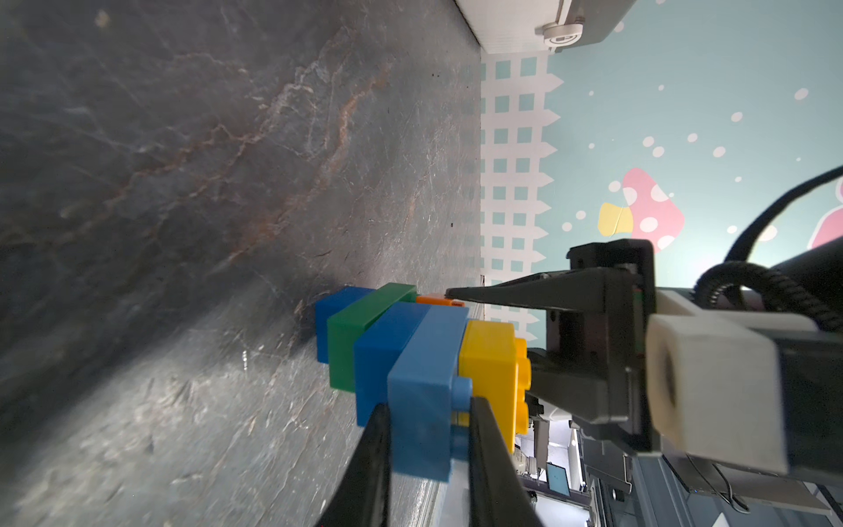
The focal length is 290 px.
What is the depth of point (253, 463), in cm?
12.0
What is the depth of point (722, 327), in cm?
8.1
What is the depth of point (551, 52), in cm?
55.6
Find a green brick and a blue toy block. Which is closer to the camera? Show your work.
Green brick: at (352, 321), depth: about 12.9 cm
Blue toy block: at (379, 348), depth: about 10.8 cm
Depths: 10.8 < 12.9
Closer: blue toy block
